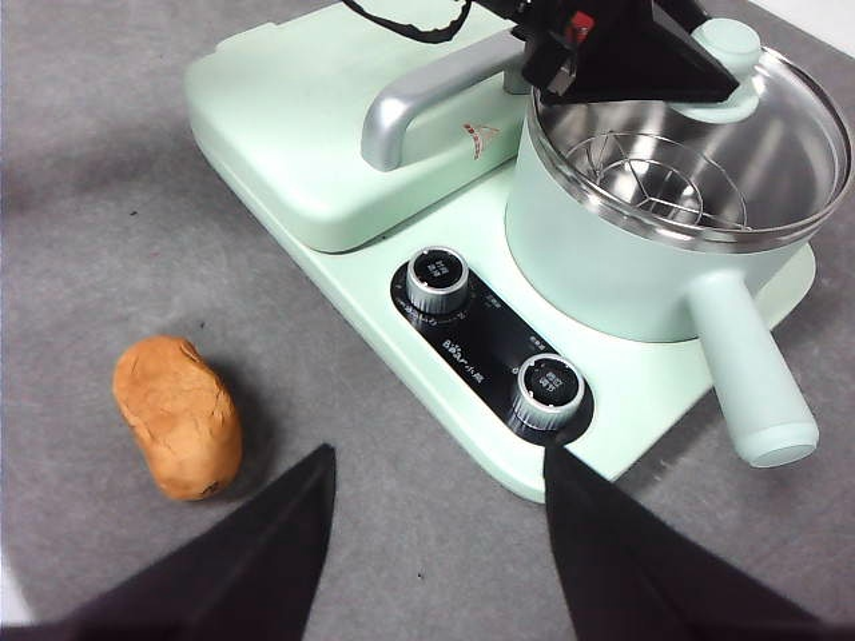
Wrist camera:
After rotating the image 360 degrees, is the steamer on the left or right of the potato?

Right

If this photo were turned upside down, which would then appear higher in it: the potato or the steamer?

The potato

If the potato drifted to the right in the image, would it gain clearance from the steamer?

No

